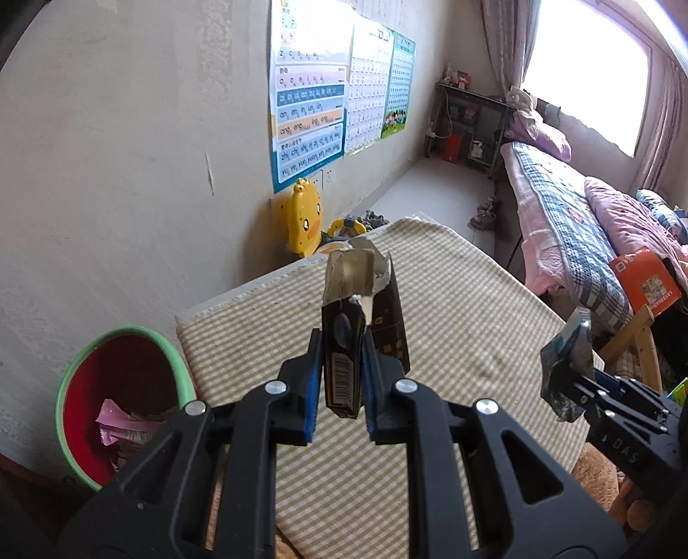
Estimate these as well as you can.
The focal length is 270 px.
does the spot at (x=410, y=67) sit further than 200 centimeters away from the lens
(Y/N)
N.

From where the camera sits, does the spot at (x=162, y=99) lie nearer than the spot at (x=246, y=97)? (Y/N)
Y.

Based on this photo, what's the distance between the spot at (x=509, y=307) and the spot at (x=311, y=180)?
69.3 centimeters.

Can you tell if the spot at (x=459, y=154) is closer to the camera than the spot at (x=345, y=142)? (Y/N)
N.

